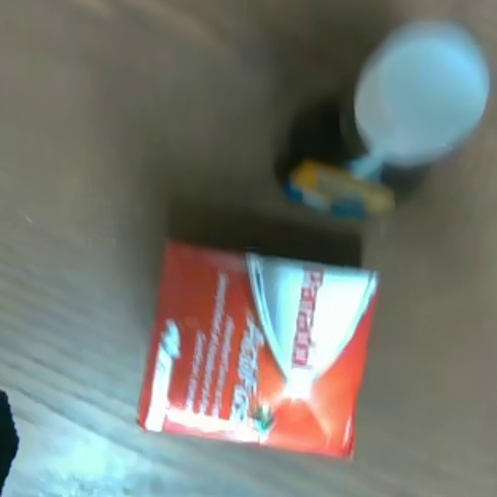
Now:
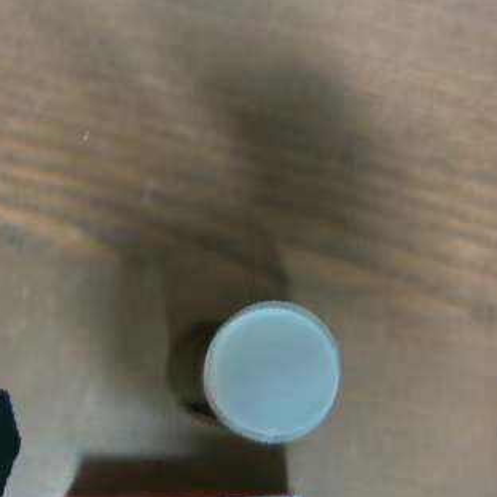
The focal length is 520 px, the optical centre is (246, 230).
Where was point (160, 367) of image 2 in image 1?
[260, 158]
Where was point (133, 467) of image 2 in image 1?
[226, 239]
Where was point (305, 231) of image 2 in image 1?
hidden
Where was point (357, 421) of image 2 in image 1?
[432, 237]
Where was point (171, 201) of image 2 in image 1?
[288, 9]
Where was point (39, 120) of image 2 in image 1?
out of view
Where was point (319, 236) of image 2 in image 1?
hidden
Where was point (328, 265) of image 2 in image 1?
hidden
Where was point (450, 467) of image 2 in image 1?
out of view
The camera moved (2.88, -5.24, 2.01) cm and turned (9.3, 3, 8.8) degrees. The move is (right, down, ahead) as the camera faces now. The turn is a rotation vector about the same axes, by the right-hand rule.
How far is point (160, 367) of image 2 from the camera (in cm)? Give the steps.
In image 1: (260, 158)
Lens distortion: small
With the camera's turn undone = (260, 158) rotated by (-9.3, -3, -8.8) degrees = (228, 243)
Parallax in y = 243 - 367 = -124 px
Pixels from centre = 243 - 230 = 13 px
Depth = (focal length * move down - pixels from centre * move ahead) / parallax = (520 * (-5.24) - 13 * 2.01) / (-124) = (-2724.8 - 26.13) / (-124) = -2750.93 / (-124) = 22.2 cm
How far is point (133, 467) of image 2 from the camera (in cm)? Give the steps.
In image 1: (226, 239)
Lens distortion: small
With the camera's turn undone = (226, 239) rotated by (-9.3, -3, -8.8) degrees = (206, 329)
Parallax in y = 329 - 467 = -138 px
Pixels from centre = 329 - 230 = 99 px
Depth = (focal length * move down - pixels from centre * move ahead) / parallax = (520 * (-5.24) - 99 * 2.01) / (-138) = (-2724.8 - 198.99) / (-138) = -2923.79 / (-138) = 21.2 cm
